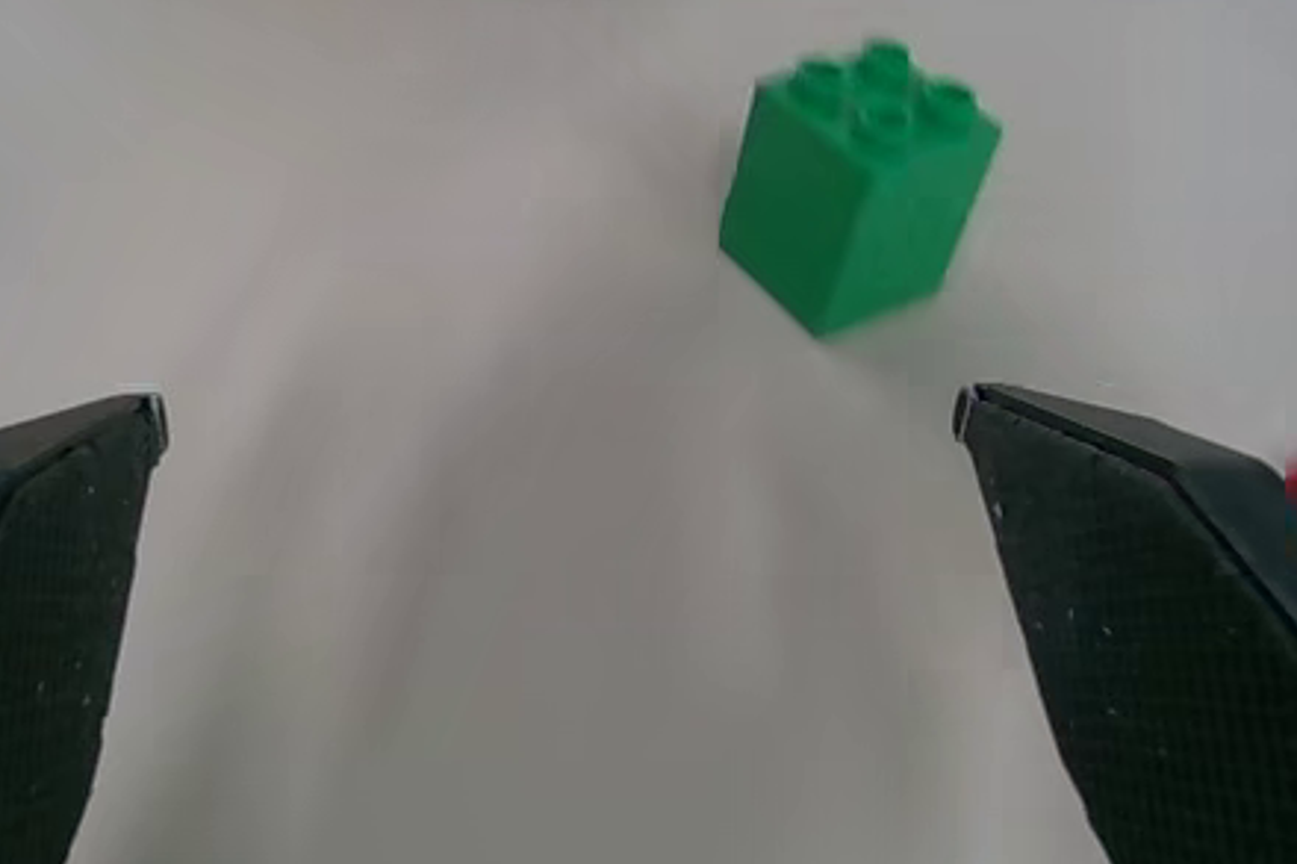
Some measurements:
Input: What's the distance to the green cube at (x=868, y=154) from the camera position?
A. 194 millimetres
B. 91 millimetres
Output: A. 194 millimetres
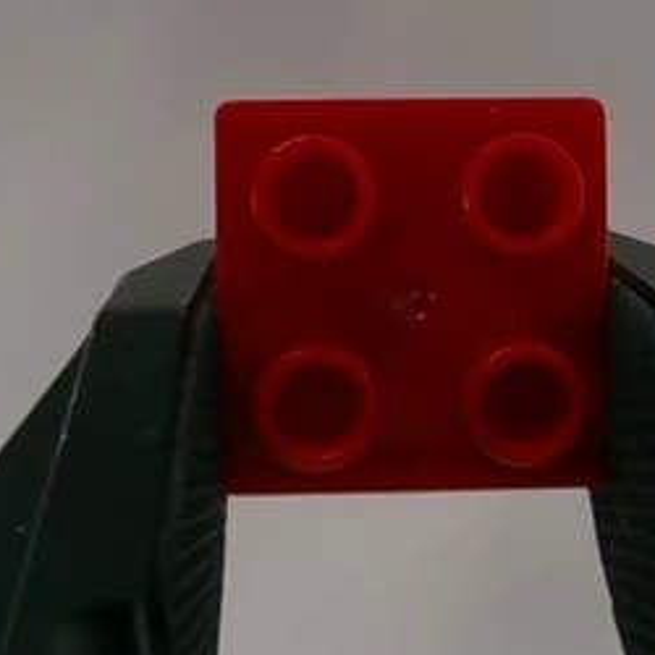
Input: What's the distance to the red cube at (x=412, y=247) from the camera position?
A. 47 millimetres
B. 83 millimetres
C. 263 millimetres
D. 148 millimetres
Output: B. 83 millimetres
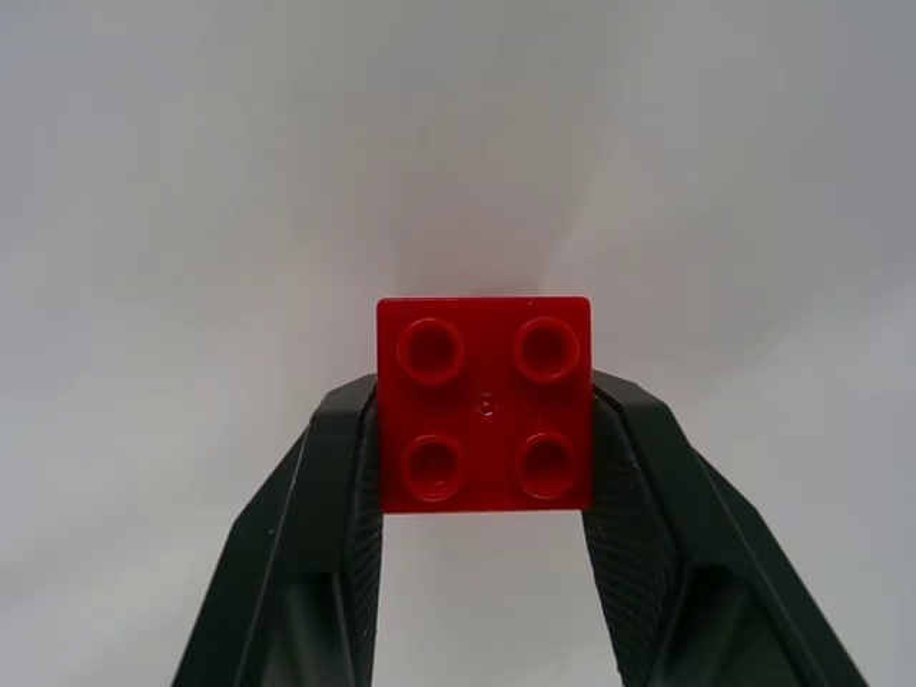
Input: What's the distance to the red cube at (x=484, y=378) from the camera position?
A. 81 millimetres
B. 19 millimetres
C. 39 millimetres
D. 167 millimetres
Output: A. 81 millimetres
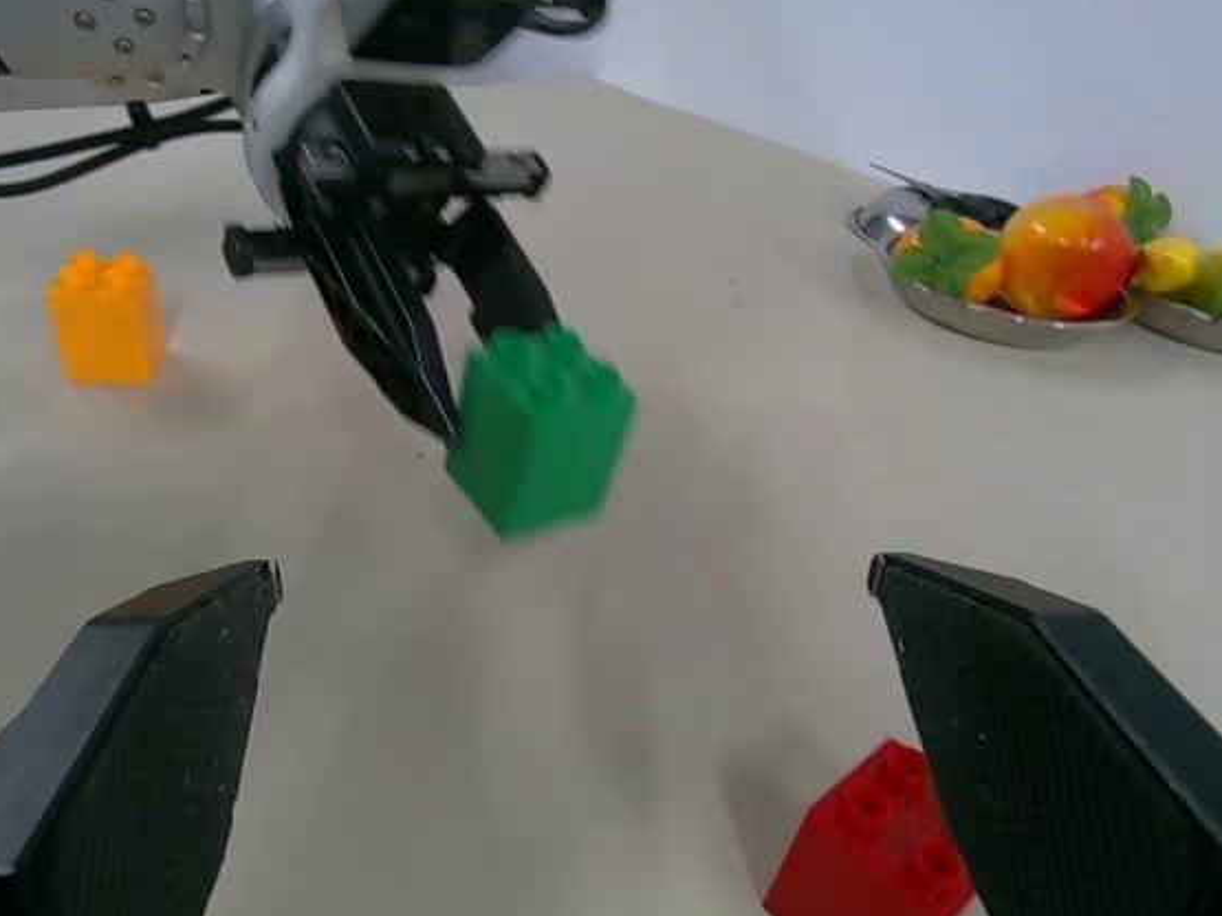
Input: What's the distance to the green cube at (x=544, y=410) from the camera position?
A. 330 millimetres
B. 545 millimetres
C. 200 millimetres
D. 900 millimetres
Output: C. 200 millimetres
